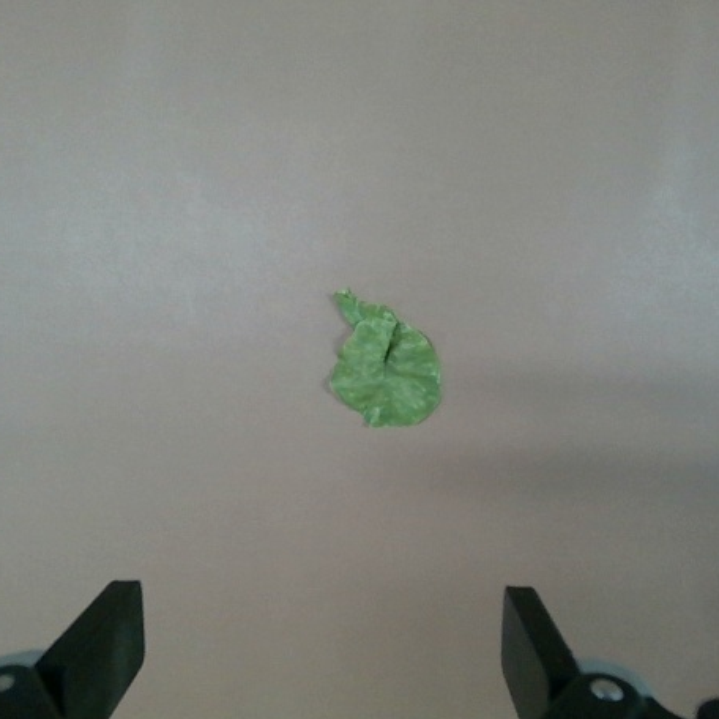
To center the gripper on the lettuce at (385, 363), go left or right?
right
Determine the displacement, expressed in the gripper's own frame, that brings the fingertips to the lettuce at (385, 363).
3.2 centimetres right, 4.5 centimetres up, 44.5 centimetres forward
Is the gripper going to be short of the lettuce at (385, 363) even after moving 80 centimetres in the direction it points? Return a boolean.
false
